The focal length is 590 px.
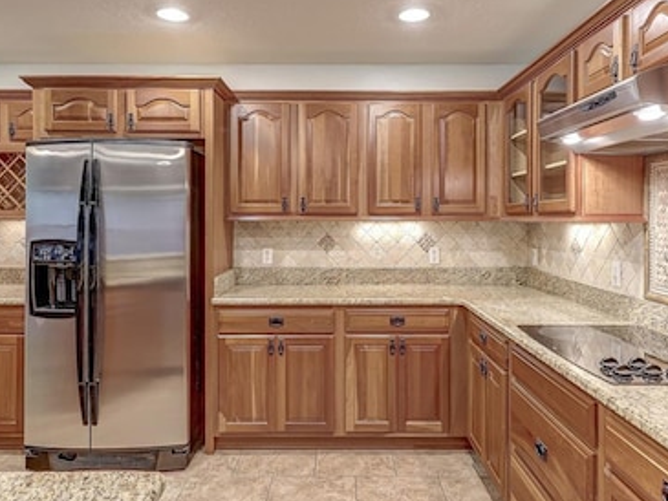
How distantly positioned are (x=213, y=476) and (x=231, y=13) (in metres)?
2.49

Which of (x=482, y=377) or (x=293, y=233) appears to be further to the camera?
(x=293, y=233)

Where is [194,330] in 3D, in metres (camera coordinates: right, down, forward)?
(-0.81, 0.47, 3.36)

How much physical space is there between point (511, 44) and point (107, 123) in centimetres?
248

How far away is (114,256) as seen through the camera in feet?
10.2

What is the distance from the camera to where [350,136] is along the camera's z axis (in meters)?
3.85

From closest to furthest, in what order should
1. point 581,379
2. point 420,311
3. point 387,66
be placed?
point 581,379
point 420,311
point 387,66

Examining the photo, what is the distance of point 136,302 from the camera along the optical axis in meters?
3.15

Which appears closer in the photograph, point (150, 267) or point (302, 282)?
point (150, 267)

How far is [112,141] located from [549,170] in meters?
2.28

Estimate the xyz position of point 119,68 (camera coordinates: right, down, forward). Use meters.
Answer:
(-1.49, -1.25, 4.07)

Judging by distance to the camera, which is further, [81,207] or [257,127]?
[257,127]

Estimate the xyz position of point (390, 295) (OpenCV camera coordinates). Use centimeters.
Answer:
(34, 28, 363)

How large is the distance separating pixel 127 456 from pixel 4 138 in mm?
2176

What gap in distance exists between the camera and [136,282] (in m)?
3.14

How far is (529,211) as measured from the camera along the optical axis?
329 cm

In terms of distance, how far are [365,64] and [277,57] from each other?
60 centimetres

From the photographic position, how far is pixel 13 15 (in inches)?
124

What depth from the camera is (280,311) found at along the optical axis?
346cm

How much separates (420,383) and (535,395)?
129 centimetres

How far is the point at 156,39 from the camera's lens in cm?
351

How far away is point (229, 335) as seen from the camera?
11.3 feet

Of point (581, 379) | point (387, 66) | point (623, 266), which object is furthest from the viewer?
point (387, 66)
